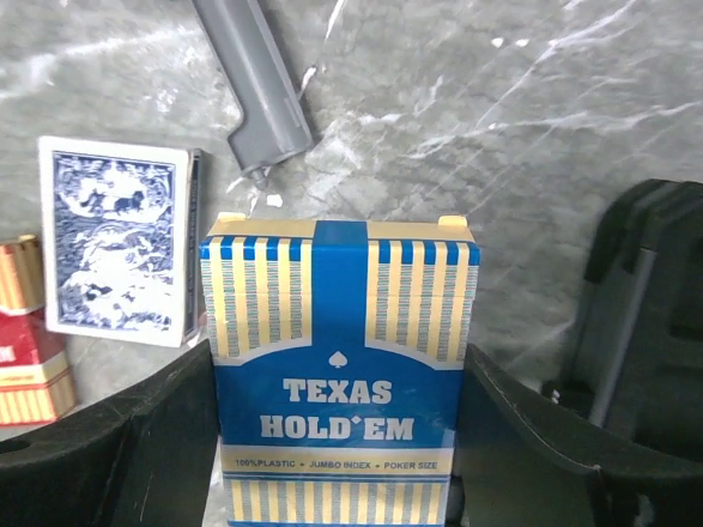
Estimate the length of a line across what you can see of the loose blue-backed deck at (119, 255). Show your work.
Real span ≈ 8.9 cm
Endpoints: (118, 339), (122, 144)
Span in the image = √((122 − 118)² + (339 − 144)²) = 195 px
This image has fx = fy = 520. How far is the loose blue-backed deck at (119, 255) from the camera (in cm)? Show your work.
Depth = focal length × real span ÷ span in the image = 520 × 8.9 ÷ 195 = 23.7 cm
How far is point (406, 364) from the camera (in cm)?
13.0
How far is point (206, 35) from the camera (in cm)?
22.3
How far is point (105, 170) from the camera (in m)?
0.225
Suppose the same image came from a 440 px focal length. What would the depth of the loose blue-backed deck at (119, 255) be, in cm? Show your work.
Depth = focal length × real span ÷ span in the image = 440 × 8.9 ÷ 195 = 20.1 cm
